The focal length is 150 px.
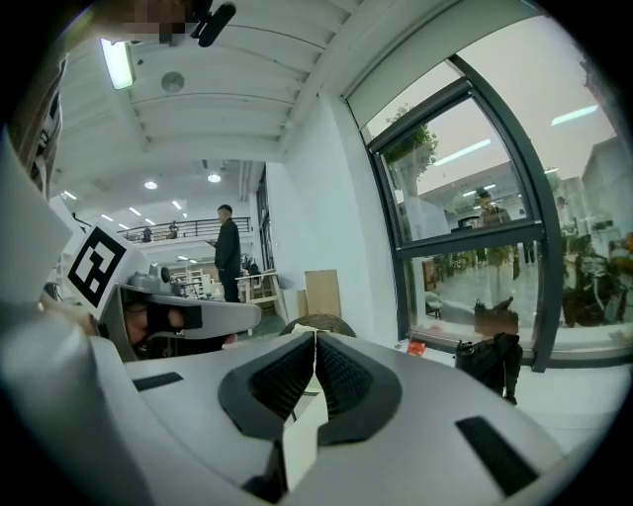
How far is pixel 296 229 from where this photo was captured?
6.011 feet

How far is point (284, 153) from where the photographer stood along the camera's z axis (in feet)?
6.169

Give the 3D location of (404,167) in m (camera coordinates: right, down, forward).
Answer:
(0.599, -0.622, 0.851)

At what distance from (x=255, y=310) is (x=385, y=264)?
94.3 cm

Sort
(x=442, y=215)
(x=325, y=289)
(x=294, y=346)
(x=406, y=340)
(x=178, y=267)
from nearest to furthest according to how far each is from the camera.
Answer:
(x=294, y=346), (x=442, y=215), (x=406, y=340), (x=325, y=289), (x=178, y=267)

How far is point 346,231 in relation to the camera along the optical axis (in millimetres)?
998

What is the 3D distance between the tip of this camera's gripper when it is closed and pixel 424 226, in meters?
1.016

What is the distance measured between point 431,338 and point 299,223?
1658 mm

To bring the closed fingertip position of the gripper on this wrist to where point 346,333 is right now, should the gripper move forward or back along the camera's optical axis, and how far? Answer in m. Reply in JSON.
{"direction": "forward", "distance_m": 0.843}

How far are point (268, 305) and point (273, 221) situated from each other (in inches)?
65.16

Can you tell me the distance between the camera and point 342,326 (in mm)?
997

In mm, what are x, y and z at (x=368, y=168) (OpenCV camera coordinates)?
(382, -664, 981)

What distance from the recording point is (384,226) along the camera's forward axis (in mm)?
971

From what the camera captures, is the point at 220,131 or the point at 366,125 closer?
the point at 366,125

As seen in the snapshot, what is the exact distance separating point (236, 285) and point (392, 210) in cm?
181.8

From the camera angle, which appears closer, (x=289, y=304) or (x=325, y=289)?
(x=325, y=289)

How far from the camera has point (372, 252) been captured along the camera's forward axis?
89.0cm

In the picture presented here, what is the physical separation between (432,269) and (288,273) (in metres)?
1.925

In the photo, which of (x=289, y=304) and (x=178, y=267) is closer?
(x=289, y=304)

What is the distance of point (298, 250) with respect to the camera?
6.096 feet

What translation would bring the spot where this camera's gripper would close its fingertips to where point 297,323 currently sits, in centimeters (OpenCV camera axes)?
(-14.4, 44.9, 96.2)

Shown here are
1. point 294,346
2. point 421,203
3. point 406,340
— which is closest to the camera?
point 294,346

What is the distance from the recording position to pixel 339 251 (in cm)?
109.5

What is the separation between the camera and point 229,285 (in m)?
1.639

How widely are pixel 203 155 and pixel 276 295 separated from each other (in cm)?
203.1

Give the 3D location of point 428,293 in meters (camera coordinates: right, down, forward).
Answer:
(0.795, 0.253, 0.902)

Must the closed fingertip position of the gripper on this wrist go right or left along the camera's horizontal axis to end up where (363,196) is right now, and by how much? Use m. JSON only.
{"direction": "right", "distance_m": 0.311}
